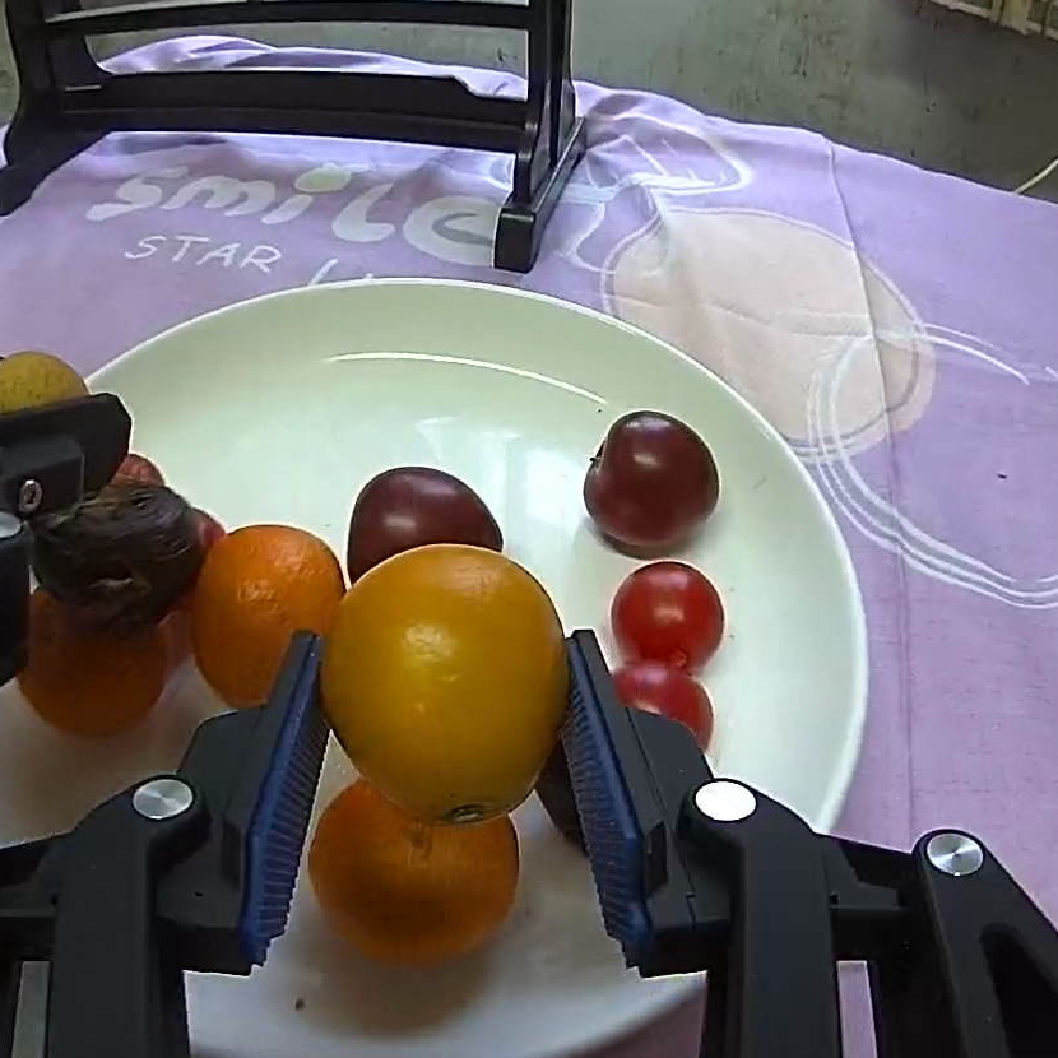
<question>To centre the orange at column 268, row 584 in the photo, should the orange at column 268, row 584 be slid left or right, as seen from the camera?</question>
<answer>right</answer>
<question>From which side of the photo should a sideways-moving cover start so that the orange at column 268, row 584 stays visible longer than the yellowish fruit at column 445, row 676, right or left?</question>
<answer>right</answer>
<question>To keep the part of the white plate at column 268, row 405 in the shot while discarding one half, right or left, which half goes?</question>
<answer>right</answer>
